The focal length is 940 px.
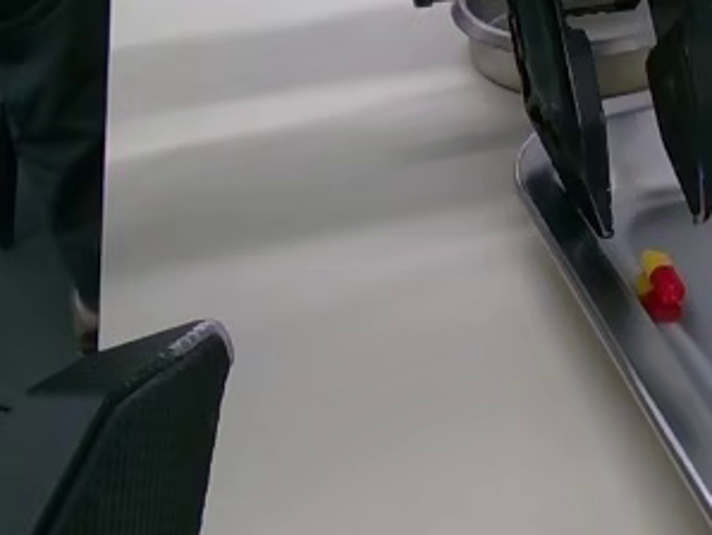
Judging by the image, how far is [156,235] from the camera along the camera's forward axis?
31.2 cm

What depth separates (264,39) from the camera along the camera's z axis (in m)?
0.44

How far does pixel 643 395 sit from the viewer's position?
7.21 inches

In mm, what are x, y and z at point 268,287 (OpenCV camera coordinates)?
(-25, 6, 277)

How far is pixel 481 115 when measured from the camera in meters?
0.35

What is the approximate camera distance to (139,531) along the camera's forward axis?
0.257 feet

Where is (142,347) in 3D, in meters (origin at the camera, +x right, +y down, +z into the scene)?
(-0.020, 0.008, 0.094)

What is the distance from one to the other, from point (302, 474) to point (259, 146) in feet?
0.55

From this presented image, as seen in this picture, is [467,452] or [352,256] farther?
[352,256]

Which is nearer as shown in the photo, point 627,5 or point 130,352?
point 130,352

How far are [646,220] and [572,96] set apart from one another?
5.5 centimetres

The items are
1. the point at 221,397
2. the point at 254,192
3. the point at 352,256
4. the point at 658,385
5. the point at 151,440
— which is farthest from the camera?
the point at 254,192

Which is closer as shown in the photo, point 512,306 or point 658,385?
point 658,385

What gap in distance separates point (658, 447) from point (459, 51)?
0.23 metres

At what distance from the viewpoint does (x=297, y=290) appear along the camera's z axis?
0.896ft

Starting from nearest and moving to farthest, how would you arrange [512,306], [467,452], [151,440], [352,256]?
[151,440]
[467,452]
[512,306]
[352,256]

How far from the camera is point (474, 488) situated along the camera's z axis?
20.1 centimetres

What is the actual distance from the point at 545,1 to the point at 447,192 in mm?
80

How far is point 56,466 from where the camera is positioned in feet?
0.23

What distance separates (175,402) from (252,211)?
23.0cm

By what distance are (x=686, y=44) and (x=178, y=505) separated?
19.3cm

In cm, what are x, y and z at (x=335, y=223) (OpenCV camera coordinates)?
(-0.6, -1.4, 30.0)

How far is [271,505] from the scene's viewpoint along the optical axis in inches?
8.18
